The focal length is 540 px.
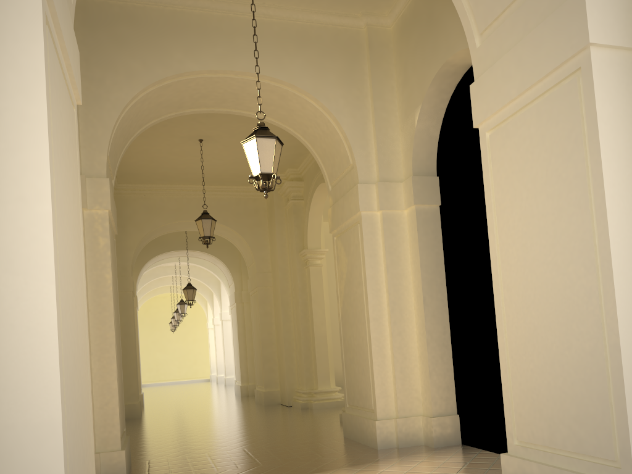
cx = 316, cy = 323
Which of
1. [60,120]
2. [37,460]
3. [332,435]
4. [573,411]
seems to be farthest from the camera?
[332,435]

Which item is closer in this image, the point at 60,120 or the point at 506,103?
the point at 60,120

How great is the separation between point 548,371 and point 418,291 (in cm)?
370

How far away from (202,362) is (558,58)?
3946 cm

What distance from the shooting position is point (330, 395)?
1444cm

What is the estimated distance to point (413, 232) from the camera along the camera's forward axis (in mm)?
8115

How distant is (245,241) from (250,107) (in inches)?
301

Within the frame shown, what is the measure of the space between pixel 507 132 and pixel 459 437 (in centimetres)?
458

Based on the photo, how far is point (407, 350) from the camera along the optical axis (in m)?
8.15

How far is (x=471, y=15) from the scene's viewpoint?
517cm

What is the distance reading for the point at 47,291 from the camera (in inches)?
109

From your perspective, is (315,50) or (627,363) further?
(315,50)

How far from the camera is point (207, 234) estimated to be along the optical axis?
12326 mm

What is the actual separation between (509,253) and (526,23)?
1.91 meters

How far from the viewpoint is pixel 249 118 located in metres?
11.6

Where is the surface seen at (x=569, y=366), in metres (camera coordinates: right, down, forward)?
(2.00, 0.35, 4.28)

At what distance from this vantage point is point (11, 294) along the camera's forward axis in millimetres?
2714

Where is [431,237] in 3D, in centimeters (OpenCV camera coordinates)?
(173, -128, 808)

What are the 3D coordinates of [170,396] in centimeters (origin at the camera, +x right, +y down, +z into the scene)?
(-638, 321, 2363)

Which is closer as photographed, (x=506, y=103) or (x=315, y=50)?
(x=506, y=103)

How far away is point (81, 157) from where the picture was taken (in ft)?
23.3

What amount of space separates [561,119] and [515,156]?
572 millimetres

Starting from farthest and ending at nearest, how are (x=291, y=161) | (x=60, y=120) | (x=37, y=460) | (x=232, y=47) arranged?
1. (x=291, y=161)
2. (x=232, y=47)
3. (x=60, y=120)
4. (x=37, y=460)
